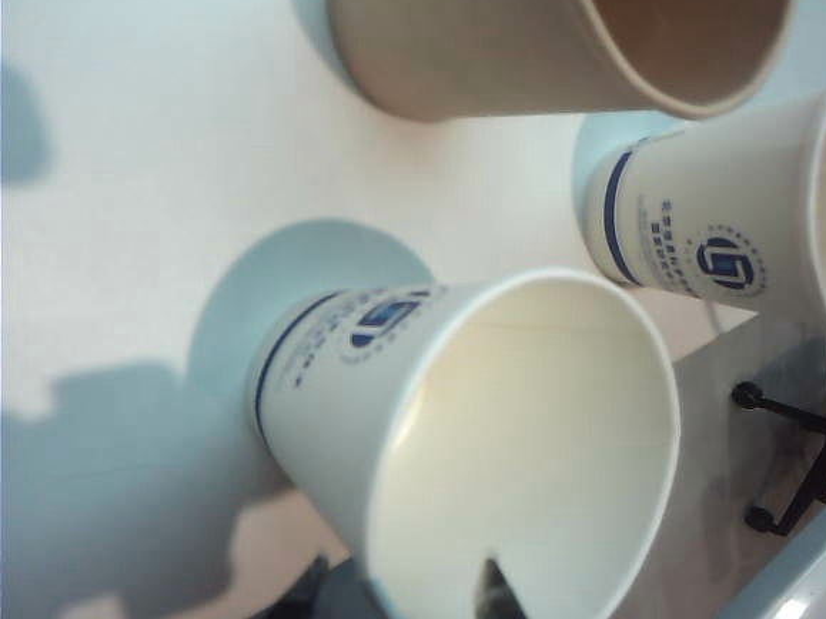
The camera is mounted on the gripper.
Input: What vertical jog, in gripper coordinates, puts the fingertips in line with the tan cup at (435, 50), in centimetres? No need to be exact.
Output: For the arm to point straight at the tan cup at (435, 50), its up/down shift in gripper coordinates is 6 centimetres up.
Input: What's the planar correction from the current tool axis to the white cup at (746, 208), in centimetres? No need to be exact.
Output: It's 8 centimetres to the right and 2 centimetres up in the gripper's frame.
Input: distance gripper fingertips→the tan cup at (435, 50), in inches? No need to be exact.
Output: About 4 inches.
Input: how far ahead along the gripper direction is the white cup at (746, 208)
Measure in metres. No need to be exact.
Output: The white cup at (746, 208) is 0.11 metres ahead.
